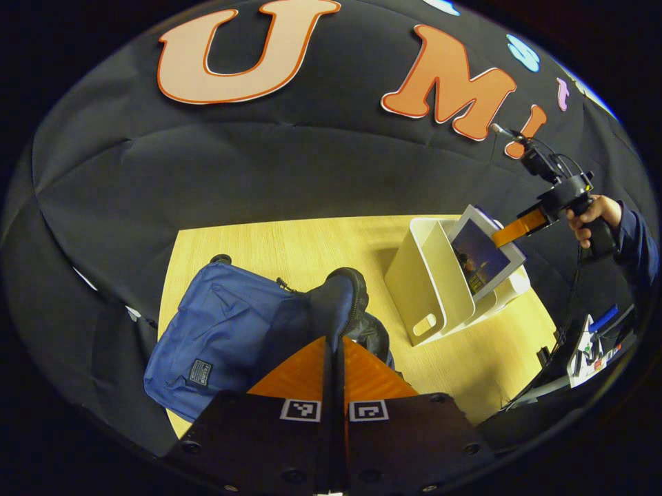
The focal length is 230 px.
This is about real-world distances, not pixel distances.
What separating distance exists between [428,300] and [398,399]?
1.173 feet

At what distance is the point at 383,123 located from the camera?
1.319 ft

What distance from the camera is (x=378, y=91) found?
12.64 inches

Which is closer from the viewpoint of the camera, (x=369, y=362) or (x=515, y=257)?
(x=369, y=362)

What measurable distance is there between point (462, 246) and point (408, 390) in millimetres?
434

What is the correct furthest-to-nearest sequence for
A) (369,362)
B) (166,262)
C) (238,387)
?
(166,262) → (238,387) → (369,362)

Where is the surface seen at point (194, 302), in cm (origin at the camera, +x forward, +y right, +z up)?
(30.5, -22.4, -10.1)

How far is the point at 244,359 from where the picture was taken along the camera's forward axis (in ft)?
0.896

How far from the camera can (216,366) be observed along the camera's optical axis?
249 mm

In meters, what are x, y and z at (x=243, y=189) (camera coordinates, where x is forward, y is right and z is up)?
(0.498, -0.215, 0.166)

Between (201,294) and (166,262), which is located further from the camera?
(166,262)

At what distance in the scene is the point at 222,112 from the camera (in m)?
0.308

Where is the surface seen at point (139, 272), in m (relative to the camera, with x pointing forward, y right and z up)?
(0.464, -0.562, -0.079)

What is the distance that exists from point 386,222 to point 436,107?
45.5cm

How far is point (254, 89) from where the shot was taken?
28.0 centimetres

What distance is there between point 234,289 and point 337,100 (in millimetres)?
438

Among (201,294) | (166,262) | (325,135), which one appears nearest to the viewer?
(201,294)

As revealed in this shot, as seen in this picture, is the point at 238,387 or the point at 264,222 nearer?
the point at 238,387

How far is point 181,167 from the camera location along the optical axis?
14.96 inches

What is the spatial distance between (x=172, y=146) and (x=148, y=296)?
1.700 feet

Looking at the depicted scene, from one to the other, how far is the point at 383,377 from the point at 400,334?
412 millimetres

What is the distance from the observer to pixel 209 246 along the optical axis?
537 mm

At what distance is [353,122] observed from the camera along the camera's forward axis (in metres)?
0.392
